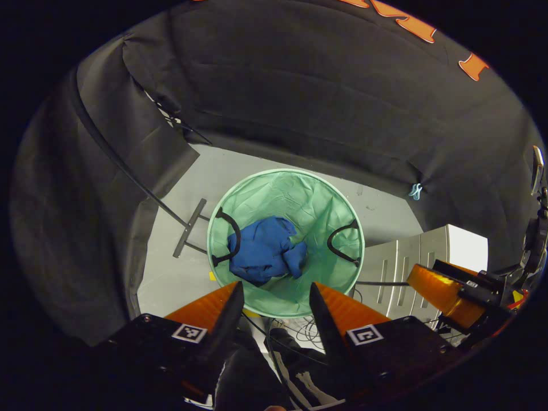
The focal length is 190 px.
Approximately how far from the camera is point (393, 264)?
0.331m

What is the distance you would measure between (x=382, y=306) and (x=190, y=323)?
41.6 centimetres

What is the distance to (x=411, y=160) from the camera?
0.505 metres

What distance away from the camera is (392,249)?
0.353 m

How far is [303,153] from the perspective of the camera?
0.620 meters

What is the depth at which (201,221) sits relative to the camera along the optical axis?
52.6 cm

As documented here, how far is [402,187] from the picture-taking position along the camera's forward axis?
64.4 cm

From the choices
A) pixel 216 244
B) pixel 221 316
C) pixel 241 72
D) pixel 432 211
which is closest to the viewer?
pixel 221 316

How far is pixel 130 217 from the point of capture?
0.439 meters

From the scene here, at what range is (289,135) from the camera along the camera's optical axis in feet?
1.816

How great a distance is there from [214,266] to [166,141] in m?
0.519

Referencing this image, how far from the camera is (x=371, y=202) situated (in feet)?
2.096

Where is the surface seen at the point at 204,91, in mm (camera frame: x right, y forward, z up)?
(-216, 426, 398)

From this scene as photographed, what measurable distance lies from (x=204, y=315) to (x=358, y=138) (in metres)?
0.607

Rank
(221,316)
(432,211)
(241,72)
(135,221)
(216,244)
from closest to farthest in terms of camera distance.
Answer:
(221,316) < (216,244) < (241,72) < (135,221) < (432,211)

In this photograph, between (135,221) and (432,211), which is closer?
(135,221)

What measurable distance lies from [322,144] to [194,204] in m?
0.470

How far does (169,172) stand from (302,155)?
18.77 inches

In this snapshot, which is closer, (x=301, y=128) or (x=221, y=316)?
(x=221, y=316)

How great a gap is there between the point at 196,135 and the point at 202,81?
0.834 ft

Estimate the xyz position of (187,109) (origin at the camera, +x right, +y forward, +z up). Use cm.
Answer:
(-30.0, 49.7, 37.3)

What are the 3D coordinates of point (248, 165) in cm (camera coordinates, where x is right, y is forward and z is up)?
(-9.2, 64.2, 16.3)

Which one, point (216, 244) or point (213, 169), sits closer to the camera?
point (216, 244)
